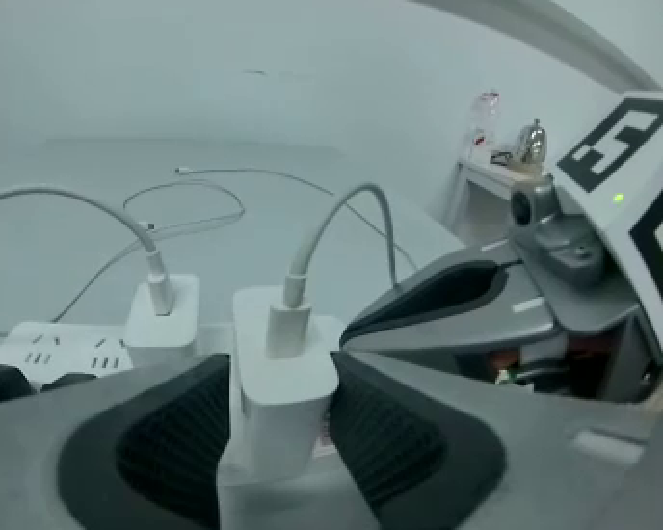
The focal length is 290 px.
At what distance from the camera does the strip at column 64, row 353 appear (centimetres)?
12.1 centimeters

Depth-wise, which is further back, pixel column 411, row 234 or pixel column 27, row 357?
pixel column 411, row 234

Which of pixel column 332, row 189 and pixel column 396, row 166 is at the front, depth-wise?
pixel column 332, row 189

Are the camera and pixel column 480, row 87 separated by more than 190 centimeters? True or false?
false

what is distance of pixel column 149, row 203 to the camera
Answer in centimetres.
36.9 centimeters

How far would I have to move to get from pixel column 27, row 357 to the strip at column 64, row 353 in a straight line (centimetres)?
2.3 centimeters

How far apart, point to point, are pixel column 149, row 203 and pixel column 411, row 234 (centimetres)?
39.0 centimeters

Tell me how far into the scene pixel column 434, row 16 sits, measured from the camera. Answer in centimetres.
82.9 centimeters

